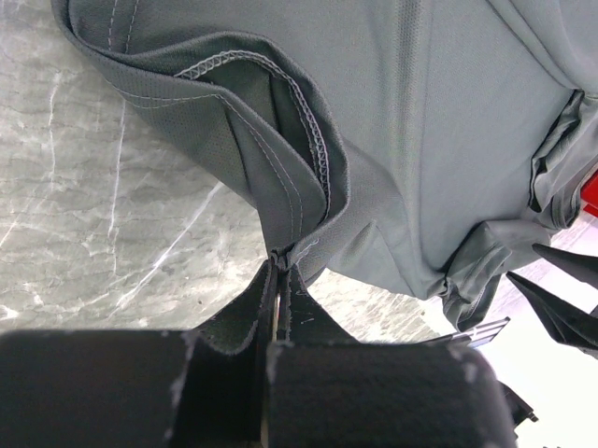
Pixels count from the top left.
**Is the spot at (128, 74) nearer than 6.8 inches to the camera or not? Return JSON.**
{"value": true}

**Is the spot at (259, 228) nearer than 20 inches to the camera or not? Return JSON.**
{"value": true}

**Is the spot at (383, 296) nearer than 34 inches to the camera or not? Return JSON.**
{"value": true}

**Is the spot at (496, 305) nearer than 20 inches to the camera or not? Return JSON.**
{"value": false}

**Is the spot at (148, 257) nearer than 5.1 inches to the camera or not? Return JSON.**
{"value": false}

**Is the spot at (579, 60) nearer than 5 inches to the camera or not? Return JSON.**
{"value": false}

